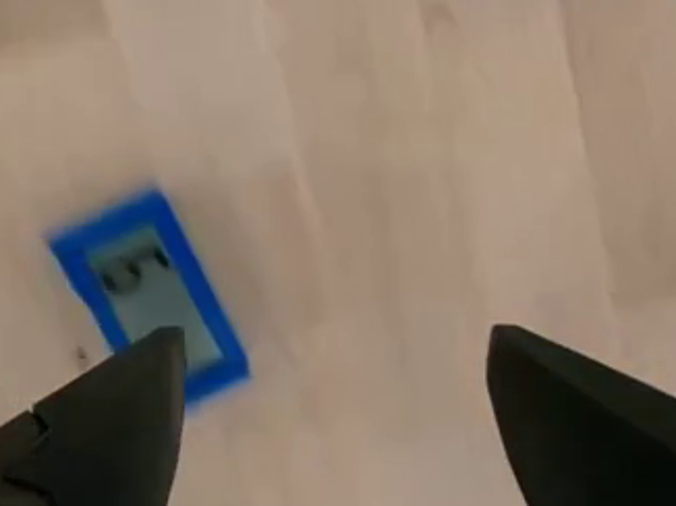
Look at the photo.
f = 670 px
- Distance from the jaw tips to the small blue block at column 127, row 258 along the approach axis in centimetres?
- Estimated 7.8 cm.
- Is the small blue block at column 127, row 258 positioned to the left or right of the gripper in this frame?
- Left.
